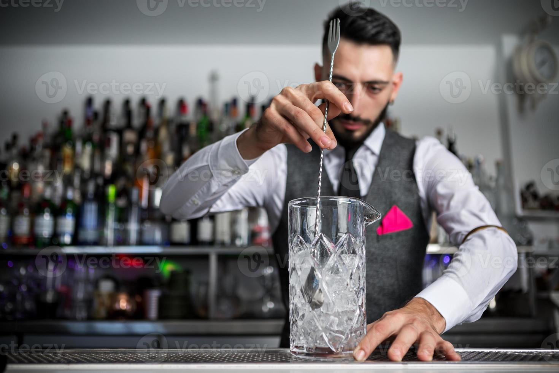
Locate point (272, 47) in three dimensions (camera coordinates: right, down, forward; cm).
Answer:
(-4, -78, 266)

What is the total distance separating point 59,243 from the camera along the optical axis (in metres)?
2.19

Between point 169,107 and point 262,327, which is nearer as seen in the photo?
point 262,327

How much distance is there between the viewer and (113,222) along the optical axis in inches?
90.2

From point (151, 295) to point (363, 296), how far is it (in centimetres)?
178

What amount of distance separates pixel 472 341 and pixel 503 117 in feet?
4.18

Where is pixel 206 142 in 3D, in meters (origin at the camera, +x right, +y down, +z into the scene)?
(-0.37, -0.22, 2.42)

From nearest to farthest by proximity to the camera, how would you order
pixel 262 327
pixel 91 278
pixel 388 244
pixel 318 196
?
pixel 318 196 < pixel 388 244 < pixel 262 327 < pixel 91 278

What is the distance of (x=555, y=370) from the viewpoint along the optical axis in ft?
1.41

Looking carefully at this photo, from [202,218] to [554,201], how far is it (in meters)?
1.78

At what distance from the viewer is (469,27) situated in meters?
2.50

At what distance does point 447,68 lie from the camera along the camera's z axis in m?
2.66

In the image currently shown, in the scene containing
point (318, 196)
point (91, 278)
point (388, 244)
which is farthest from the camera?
point (91, 278)

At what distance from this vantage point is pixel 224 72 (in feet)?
8.61

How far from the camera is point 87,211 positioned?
2254mm

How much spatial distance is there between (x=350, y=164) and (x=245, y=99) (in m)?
1.48

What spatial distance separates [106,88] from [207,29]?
2.16ft

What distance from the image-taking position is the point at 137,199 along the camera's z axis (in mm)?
2320

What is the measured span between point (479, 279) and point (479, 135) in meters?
2.01

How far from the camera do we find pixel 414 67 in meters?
2.67

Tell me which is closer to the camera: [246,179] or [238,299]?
[246,179]

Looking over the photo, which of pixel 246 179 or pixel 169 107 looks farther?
pixel 169 107

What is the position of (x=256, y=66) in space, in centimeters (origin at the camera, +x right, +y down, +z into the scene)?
(-13, -66, 263)
